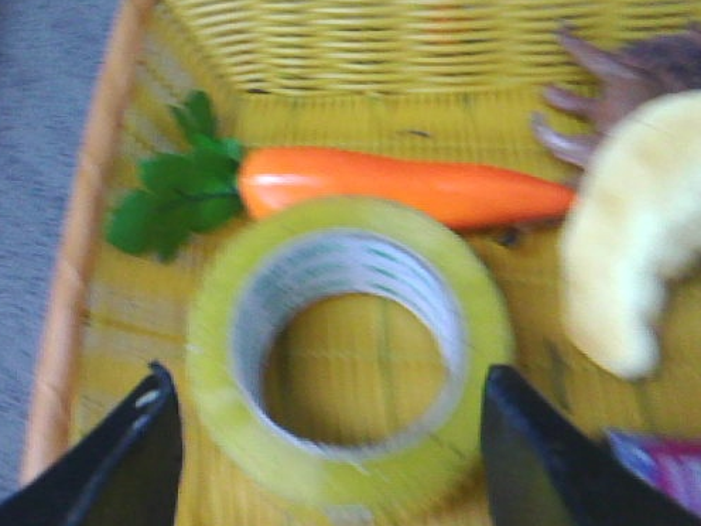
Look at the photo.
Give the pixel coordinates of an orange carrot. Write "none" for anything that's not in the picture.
<402, 185>
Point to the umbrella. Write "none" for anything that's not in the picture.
none
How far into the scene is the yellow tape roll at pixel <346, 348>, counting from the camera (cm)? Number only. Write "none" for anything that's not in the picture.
29.1
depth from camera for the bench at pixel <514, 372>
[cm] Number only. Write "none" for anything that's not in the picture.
none
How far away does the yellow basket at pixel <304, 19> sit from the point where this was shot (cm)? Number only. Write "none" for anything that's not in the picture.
33.3
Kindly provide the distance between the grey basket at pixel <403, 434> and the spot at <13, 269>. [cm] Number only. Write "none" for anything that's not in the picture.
none
